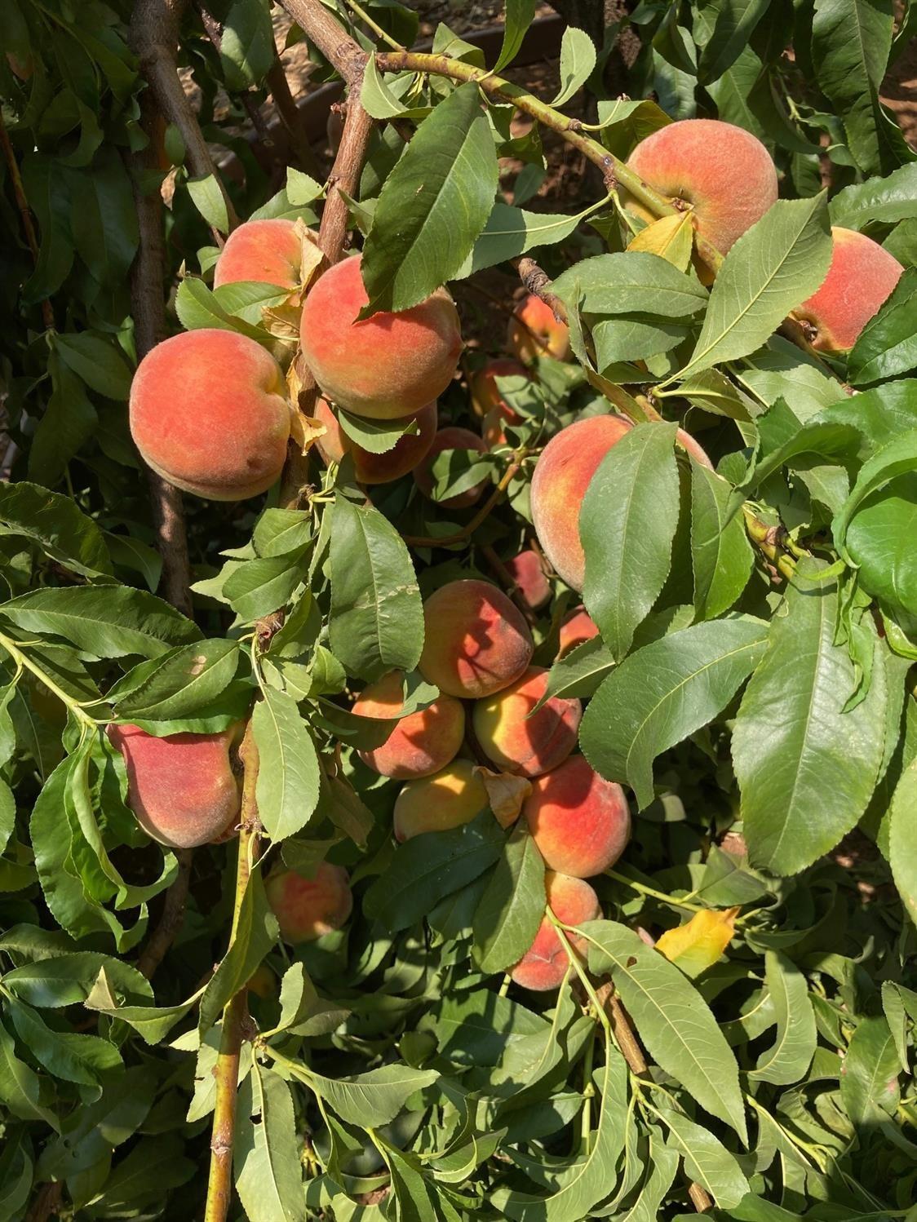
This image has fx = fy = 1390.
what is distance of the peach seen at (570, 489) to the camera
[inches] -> Around 24.5 inches.
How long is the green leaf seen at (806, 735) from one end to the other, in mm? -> Around 108 millimeters.
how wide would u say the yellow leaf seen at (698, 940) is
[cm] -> Around 2.6 centimeters.
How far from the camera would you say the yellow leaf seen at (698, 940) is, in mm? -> Around 744 millimeters.
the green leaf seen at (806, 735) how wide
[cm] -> Around 5.2 centimeters.
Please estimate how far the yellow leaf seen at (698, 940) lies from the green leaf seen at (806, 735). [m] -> Around 0.288 meters.
